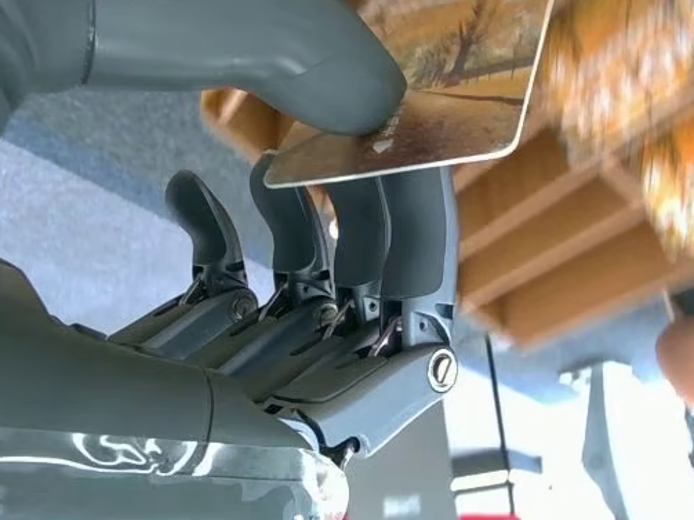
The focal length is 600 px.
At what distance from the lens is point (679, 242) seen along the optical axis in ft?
0.660

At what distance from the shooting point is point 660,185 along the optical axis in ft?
0.660

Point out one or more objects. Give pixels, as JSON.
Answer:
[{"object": "card", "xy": [447, 54]}]

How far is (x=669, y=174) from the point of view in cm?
19.9

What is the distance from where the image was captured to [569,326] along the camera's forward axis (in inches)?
9.54

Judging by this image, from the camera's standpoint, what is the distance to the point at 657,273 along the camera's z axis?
214 mm
